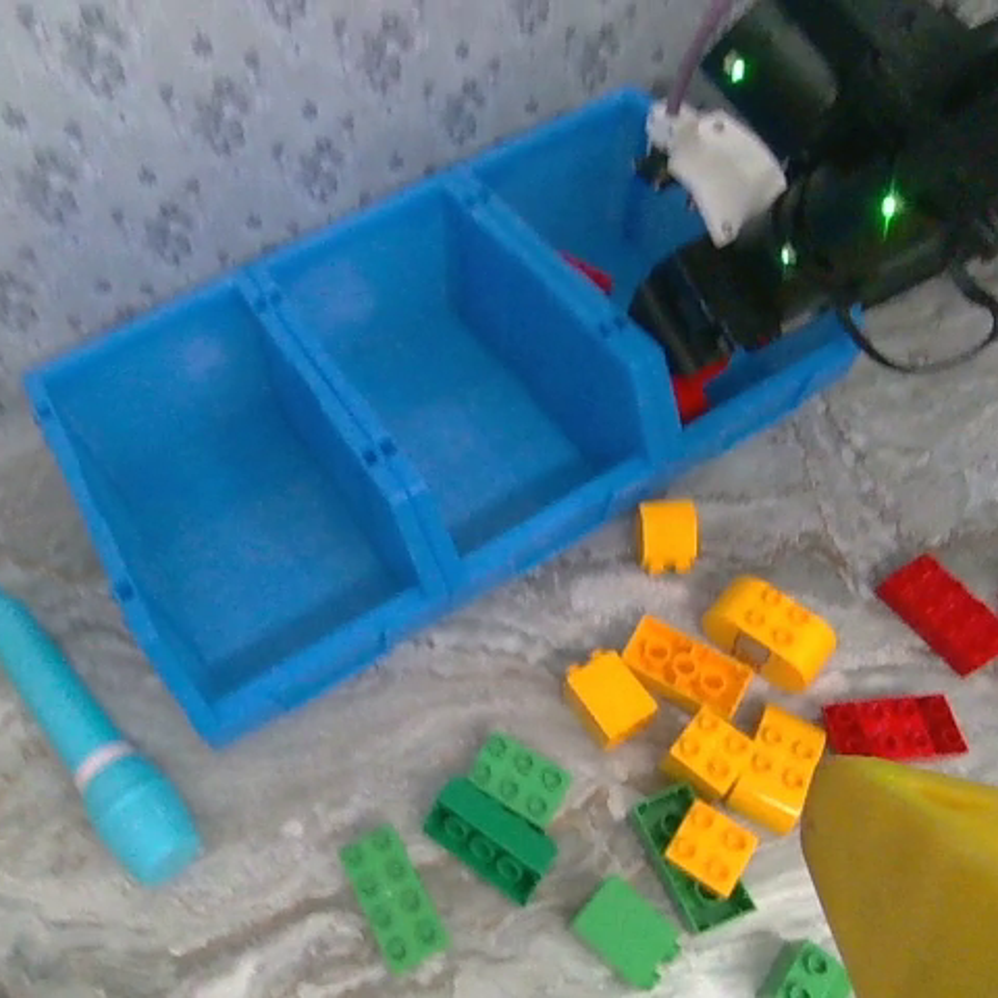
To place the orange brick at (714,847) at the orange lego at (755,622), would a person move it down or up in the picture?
Up.

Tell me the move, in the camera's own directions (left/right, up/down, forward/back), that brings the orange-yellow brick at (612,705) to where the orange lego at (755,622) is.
Right by 7.9 cm; up by 4.3 cm; forward by 0.5 cm.

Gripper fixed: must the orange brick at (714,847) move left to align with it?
Yes.

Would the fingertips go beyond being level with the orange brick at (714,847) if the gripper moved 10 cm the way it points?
No.

